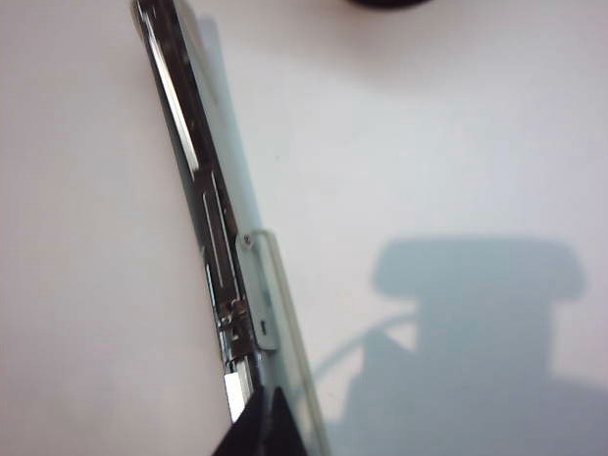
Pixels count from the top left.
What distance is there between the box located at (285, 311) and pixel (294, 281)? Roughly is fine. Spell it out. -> Not in view
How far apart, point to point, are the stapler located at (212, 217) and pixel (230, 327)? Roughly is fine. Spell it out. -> Five centimetres
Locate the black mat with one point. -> Not in frame
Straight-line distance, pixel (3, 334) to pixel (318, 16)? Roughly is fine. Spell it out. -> Twenty-six centimetres
